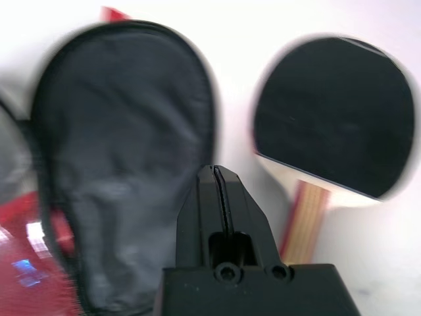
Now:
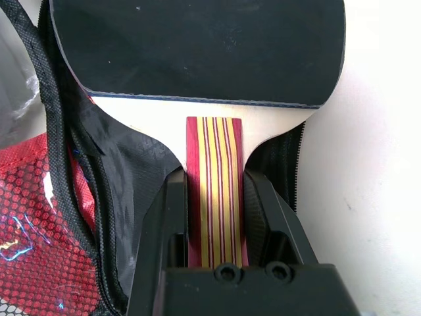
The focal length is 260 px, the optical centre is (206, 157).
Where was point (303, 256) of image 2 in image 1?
on the gripper
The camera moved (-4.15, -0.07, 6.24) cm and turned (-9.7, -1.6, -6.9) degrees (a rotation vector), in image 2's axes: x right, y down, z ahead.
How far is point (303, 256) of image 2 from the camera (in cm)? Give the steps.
In image 1: it moves with the camera, so can't triangulate
Depth by eye ≈ 7.6 cm
